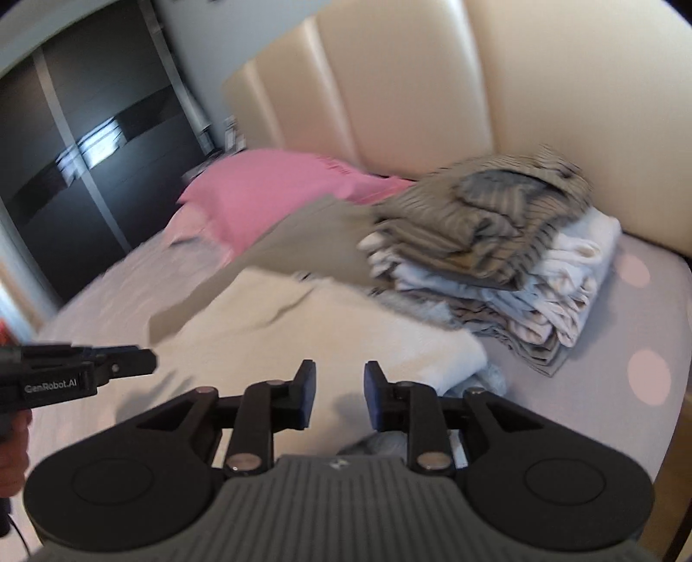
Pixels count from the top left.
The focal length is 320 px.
distance camera to the dark wardrobe at (87, 173) ... 167.6 cm
camera-to-spot at (169, 156) distance ... 200.0 cm
depth diff the spot at (447, 155) - the spot at (395, 317) ... 39.4 cm
the spot at (415, 544) range from camera ... 3.6 cm
